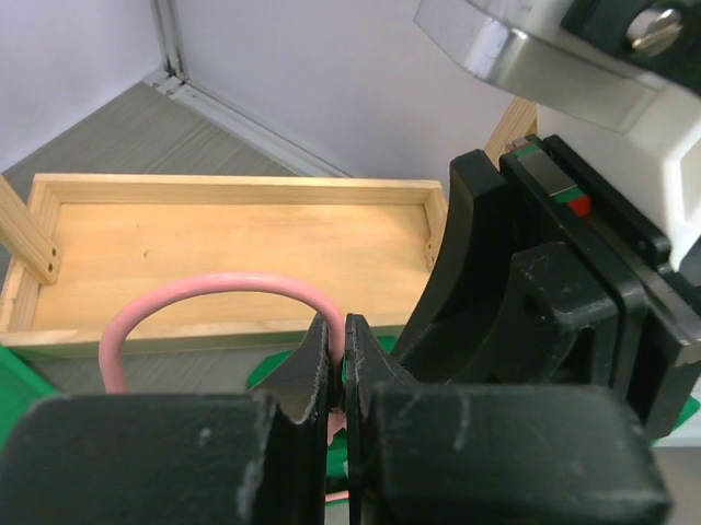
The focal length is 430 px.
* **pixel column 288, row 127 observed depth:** 78 cm
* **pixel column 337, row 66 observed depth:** 63 cm
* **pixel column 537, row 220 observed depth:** 11 cm
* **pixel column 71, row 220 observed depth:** 58 cm
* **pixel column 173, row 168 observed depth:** 66 cm
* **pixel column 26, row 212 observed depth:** 47 cm
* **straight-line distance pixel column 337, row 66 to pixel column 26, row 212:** 44 cm
